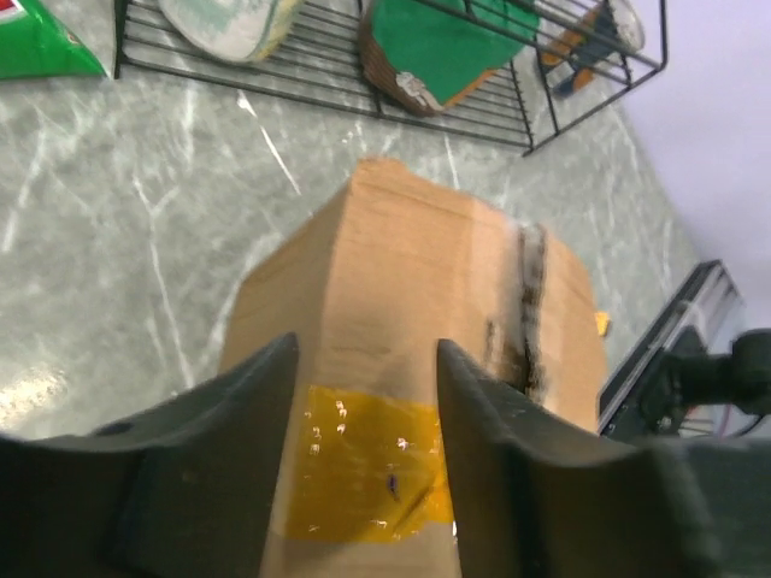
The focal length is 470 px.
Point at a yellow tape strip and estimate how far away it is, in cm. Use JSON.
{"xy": [370, 472], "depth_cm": 16.1}
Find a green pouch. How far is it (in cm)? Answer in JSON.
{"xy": [39, 47], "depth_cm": 26.8}
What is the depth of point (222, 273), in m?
0.33
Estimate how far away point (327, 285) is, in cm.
17.4
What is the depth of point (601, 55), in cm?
55.4
